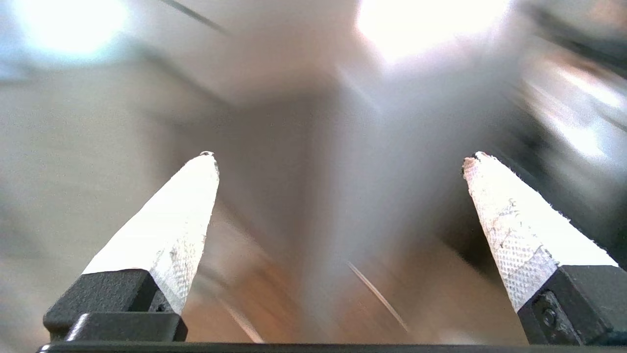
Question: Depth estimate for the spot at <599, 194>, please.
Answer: 0.856 m.

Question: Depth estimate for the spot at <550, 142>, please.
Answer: 0.932 m.

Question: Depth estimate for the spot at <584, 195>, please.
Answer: 0.866 m.

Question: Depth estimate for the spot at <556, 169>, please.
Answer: 0.917 m.

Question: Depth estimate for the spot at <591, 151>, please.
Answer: 0.858 m.

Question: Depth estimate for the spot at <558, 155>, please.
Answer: 0.909 m.

